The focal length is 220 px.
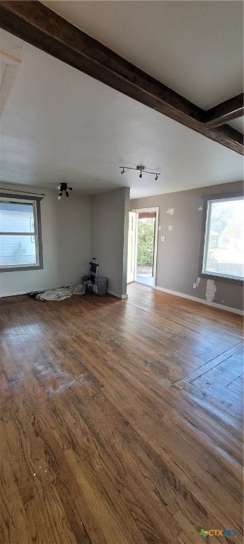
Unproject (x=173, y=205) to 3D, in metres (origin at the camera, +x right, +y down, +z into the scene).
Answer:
(1.20, -1.56, 5.07)

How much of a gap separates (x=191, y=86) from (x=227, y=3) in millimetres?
534

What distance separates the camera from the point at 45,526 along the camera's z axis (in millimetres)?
1057

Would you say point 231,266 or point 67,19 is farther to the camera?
point 231,266

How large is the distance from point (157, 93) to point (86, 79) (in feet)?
1.48

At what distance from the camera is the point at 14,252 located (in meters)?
4.81

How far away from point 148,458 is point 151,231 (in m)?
8.13

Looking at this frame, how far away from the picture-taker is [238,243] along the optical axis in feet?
13.3

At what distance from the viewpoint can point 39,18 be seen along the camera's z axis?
952 millimetres

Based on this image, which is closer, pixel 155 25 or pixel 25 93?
pixel 155 25

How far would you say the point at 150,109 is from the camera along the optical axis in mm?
1626

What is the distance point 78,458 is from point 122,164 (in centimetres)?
313

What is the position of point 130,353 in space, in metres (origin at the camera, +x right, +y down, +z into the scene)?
(0.10, 0.99, 2.62)

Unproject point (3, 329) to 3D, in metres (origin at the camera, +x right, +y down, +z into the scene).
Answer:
(-1.74, 0.85, 3.21)

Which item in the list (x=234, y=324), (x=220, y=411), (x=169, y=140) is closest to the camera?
(x=220, y=411)

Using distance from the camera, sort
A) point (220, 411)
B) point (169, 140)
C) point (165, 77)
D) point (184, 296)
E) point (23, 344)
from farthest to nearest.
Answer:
1. point (184, 296)
2. point (23, 344)
3. point (169, 140)
4. point (220, 411)
5. point (165, 77)

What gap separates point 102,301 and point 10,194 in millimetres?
2960

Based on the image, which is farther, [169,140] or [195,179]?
[195,179]

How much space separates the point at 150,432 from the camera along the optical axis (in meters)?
1.58

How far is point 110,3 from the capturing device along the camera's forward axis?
36.5 inches

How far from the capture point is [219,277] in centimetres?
429

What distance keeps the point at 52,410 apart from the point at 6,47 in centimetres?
239

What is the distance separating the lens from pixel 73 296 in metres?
4.99
